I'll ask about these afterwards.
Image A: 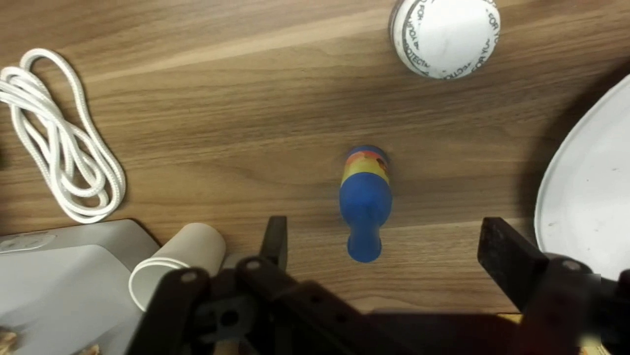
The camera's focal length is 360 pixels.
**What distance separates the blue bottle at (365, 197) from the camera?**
approximately 204 millimetres

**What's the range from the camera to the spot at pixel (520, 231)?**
approximately 285 millimetres

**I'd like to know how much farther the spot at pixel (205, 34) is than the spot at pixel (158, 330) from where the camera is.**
approximately 165 millimetres

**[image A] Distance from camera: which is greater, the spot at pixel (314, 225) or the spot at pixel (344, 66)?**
the spot at pixel (314, 225)

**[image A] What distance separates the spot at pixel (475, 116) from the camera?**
approximately 251 millimetres

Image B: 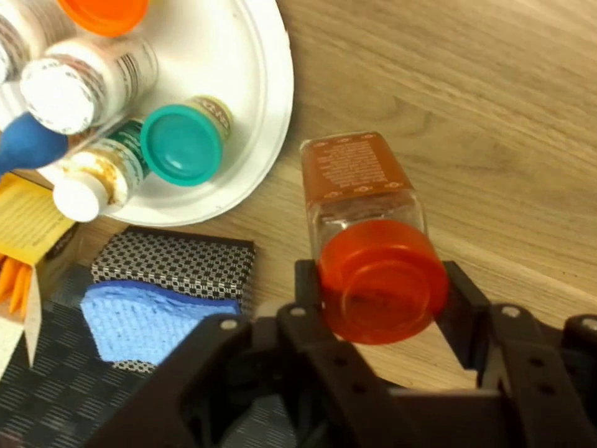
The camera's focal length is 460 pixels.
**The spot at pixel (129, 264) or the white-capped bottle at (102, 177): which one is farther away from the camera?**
the spot at pixel (129, 264)

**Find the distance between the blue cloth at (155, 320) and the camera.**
approximately 321 millimetres

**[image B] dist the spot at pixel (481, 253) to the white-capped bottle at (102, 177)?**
approximately 277 millimetres

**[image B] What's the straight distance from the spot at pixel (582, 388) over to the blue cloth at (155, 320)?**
approximately 269 millimetres

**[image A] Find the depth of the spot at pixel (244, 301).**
approximately 111 millimetres

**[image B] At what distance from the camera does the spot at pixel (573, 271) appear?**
approximately 356 millimetres

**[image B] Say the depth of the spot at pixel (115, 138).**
approximately 287 millimetres

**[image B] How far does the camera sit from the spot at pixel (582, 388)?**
approximately 116 millimetres

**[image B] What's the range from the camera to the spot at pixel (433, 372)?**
approximately 435 millimetres

